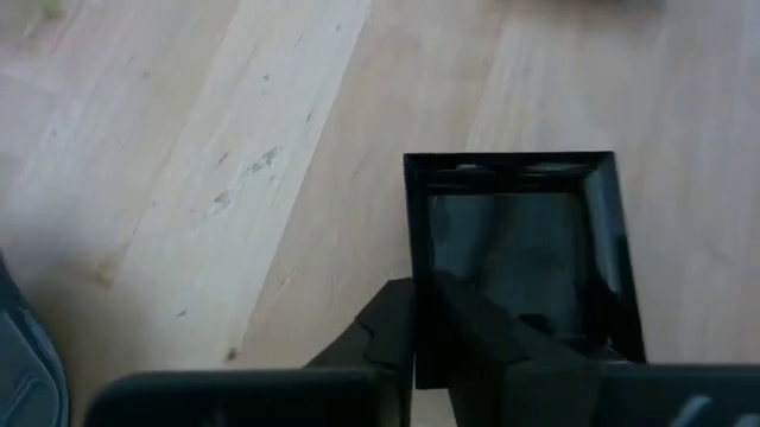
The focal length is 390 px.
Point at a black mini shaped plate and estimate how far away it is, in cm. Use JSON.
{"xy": [518, 224], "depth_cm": 11.1}
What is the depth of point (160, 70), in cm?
13.2
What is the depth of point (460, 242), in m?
0.111
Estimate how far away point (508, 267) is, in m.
0.110
